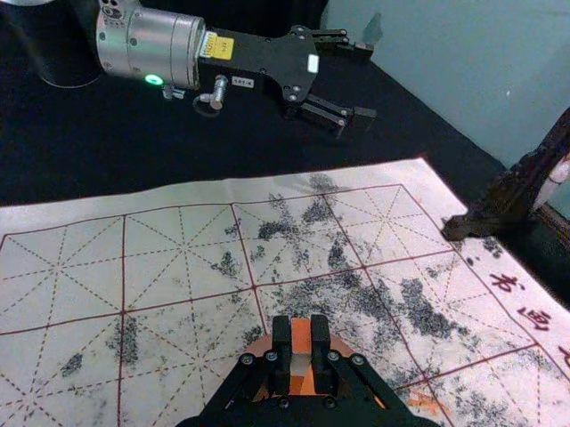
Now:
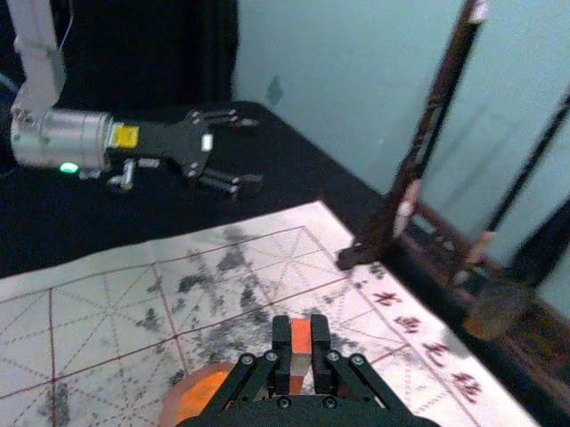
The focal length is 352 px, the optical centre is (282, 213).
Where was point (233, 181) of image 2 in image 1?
[342, 113]
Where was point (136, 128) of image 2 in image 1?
[232, 39]
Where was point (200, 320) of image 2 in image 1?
[281, 274]
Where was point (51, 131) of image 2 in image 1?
[138, 31]
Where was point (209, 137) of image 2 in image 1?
[316, 58]
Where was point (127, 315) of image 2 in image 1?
[202, 255]
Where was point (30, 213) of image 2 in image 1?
[109, 136]
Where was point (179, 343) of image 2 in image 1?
[257, 296]
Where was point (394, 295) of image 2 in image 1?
[515, 280]
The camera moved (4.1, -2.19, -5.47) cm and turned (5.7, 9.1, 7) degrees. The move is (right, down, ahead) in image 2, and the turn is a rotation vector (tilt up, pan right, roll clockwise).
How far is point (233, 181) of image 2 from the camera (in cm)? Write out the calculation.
Match in image 1: (342, 113)
Lens distortion: small
Corrected for the turn = (342, 113) rotated by (-5.7, -9.1, -7) degrees = (275, 148)
Disparity in x = 275 - 233 = 42 px
Pixels from centre = 275 - 282 = -7 px
Depth = (focal length * move right - pixels from centre * move ahead) / disparity = (352 * 4.1 - (-7) * (-5.47)) / 42 = (1443.2 - 38.29) / 42 = 1404.91 / 42 = 33.5 cm
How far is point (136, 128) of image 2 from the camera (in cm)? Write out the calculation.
Match in image 1: (232, 39)
Lens distortion: small
Corrected for the turn = (232, 39) rotated by (-5.7, -9.1, -7) degrees = (158, 85)
Disparity in y = 85 - 128 = -43 px
Pixels from centre = 85 - 213 = -128 px
Depth = (focal length * move down - pixels from centre * move ahead) / disparity = (352 * (-2.19) - (-128) * (-5.47)) / (-43) = (-770.88 - 700.16) / (-43) = -1471.04 / (-43) = 34.2 cm
